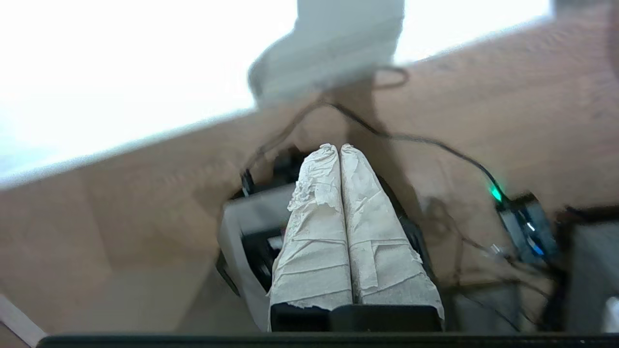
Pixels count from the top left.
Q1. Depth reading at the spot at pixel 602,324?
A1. approximately 72.8 cm

